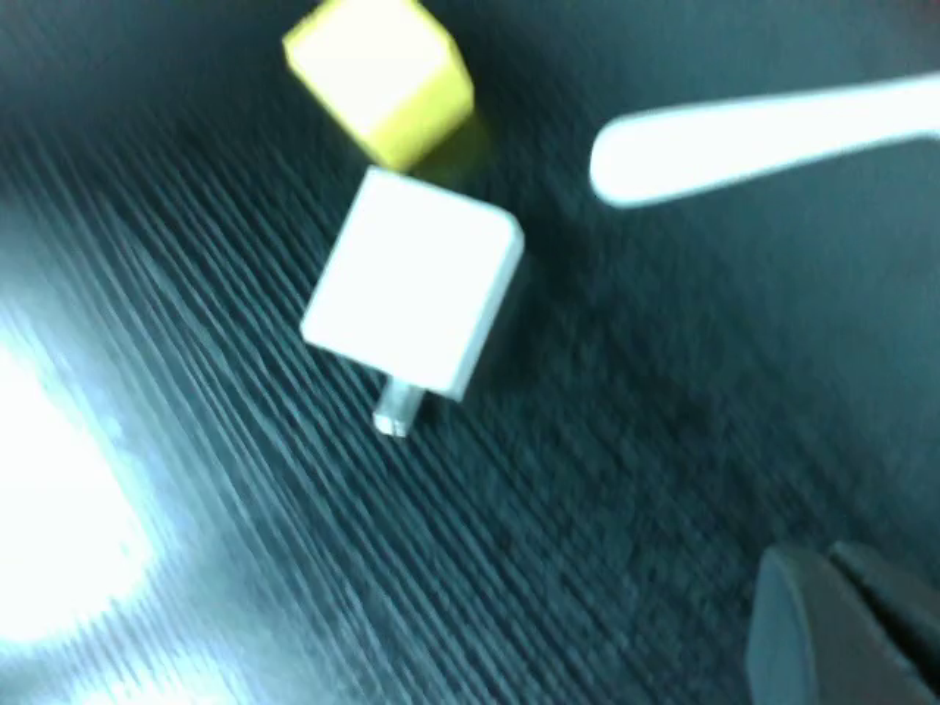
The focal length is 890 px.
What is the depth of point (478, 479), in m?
0.249
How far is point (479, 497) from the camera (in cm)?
24.8
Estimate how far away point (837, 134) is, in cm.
25.2
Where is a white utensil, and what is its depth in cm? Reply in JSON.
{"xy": [673, 153], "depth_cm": 25.9}
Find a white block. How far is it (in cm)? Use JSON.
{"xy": [409, 293], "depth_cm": 24.2}
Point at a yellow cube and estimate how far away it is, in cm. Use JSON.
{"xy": [376, 59], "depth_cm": 24.9}
